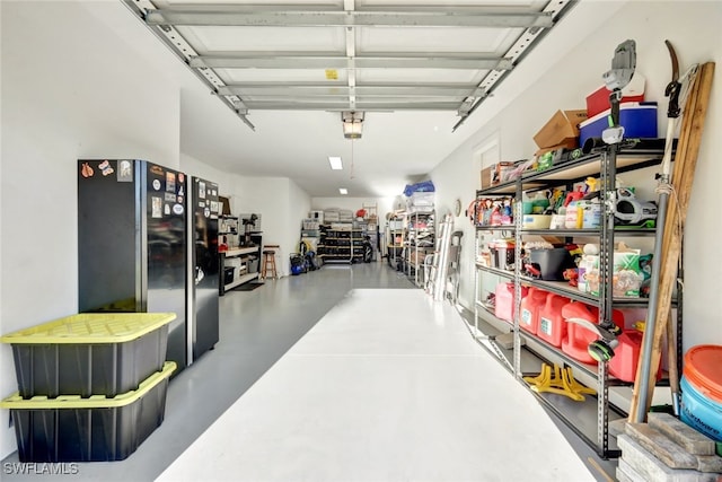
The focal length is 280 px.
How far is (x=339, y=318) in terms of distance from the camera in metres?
3.84

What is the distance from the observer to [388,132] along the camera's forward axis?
4.18 meters

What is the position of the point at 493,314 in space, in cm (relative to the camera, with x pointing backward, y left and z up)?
(-265, -126, -70)

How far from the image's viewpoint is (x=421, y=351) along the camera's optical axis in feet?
9.00

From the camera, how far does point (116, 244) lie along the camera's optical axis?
6.26 feet

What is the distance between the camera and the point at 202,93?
9.90ft

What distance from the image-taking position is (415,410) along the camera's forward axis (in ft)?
6.02

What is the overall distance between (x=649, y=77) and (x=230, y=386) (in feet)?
11.5

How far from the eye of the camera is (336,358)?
260cm

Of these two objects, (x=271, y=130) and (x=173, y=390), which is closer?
(x=173, y=390)

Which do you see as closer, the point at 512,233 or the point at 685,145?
the point at 685,145

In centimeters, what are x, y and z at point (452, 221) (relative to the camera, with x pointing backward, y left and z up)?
(-506, -167, 35)

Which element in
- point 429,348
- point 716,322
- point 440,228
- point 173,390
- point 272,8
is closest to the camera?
point 716,322

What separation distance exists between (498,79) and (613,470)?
289 cm

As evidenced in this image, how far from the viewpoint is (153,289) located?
80.6 inches

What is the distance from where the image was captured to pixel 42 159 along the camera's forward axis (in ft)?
5.35

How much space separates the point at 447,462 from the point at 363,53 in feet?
9.21

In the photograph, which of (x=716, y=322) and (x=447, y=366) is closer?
(x=716, y=322)

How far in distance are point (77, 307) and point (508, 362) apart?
130 inches

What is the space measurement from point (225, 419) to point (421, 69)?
3094 millimetres

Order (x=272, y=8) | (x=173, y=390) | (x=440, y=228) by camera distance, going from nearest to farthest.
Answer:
1. (x=272, y=8)
2. (x=173, y=390)
3. (x=440, y=228)

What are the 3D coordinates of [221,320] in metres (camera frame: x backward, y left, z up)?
(-3.87, 1.94, -1.10)

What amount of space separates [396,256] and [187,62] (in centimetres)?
749
